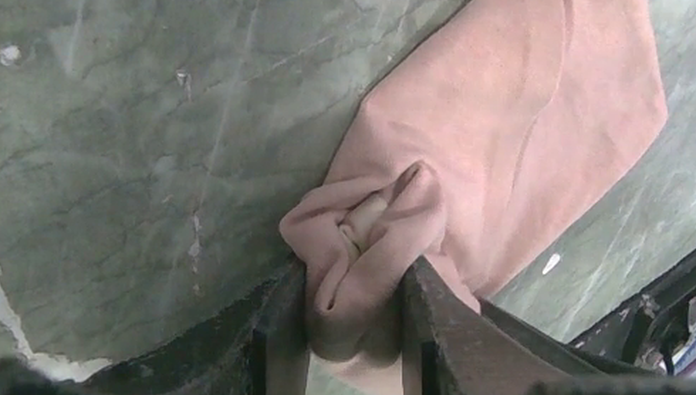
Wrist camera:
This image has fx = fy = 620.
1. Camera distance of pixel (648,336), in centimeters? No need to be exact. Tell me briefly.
The distance from the camera to pixel (648,336) is 35 cm.
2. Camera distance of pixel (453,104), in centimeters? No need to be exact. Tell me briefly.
The distance from the camera to pixel (453,104) is 15 cm.
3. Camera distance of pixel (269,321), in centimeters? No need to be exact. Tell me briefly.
The distance from the camera to pixel (269,321) is 10 cm.
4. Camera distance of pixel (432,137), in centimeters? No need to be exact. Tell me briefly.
The distance from the camera to pixel (432,137) is 15 cm.
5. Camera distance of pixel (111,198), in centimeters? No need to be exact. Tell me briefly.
The distance from the camera to pixel (111,198) is 11 cm.
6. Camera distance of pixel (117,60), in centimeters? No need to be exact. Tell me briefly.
The distance from the camera to pixel (117,60) is 10 cm.
